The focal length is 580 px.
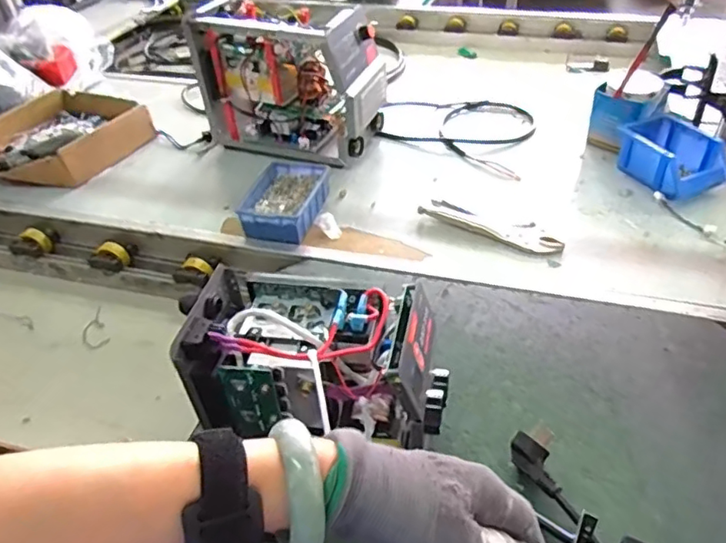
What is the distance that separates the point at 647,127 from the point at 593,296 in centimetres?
38.3

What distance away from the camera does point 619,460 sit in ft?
1.799

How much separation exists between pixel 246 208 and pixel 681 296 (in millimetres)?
610

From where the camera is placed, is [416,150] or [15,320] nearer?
[15,320]

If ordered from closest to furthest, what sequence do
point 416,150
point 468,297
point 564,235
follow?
point 468,297 → point 564,235 → point 416,150

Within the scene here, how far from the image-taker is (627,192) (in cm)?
89.2

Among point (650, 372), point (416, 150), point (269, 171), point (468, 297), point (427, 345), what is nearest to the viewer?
point (427, 345)

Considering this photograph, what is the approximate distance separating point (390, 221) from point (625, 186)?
0.385 m

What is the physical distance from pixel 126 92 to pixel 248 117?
0.519m

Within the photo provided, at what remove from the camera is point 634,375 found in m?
0.620

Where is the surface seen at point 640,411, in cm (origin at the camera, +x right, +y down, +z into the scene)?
(29.1, 14.7, 58.7)

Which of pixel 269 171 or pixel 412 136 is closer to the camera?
pixel 269 171

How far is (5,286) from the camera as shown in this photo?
949mm

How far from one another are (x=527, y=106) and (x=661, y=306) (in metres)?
0.717

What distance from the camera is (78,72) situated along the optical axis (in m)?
1.297

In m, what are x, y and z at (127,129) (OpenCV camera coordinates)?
(-0.421, -0.255, 1.069)

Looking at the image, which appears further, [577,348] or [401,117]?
[401,117]

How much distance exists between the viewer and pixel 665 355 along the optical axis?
0.634 metres

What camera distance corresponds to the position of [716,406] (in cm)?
57.8

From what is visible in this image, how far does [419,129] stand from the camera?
1.080 m

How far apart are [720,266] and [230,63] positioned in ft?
2.654

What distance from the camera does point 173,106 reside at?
4.021ft

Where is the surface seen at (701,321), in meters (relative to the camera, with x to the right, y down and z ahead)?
(0.408, 0.060, 0.670)
